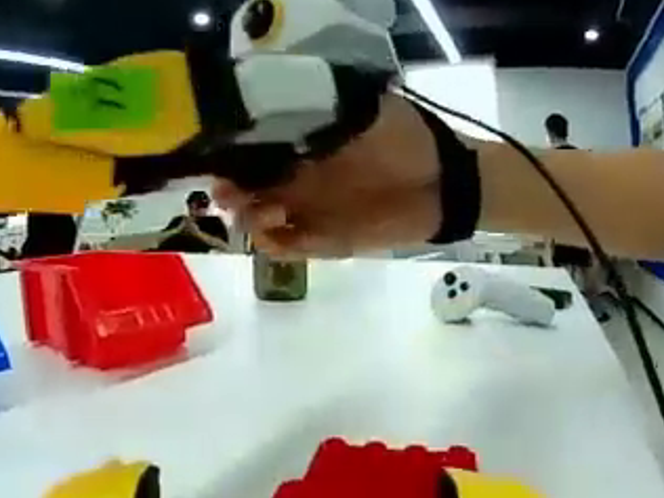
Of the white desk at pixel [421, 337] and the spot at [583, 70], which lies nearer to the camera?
white desk at pixel [421, 337]
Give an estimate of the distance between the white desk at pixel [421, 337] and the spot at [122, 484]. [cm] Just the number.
34.0
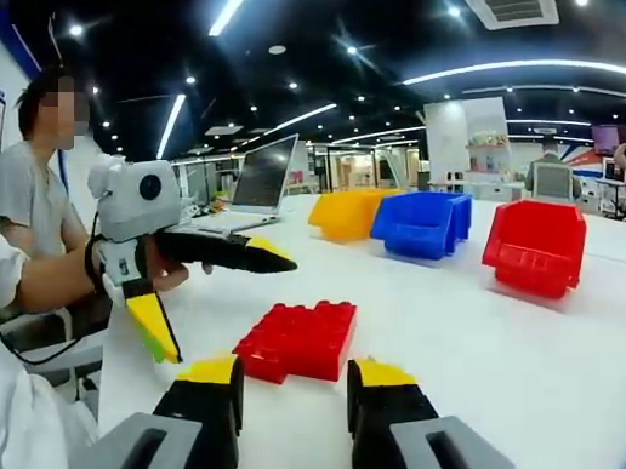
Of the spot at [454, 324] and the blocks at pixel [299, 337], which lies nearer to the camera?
blocks at pixel [299, 337]
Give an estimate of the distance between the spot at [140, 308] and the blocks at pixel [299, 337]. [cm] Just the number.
10.4
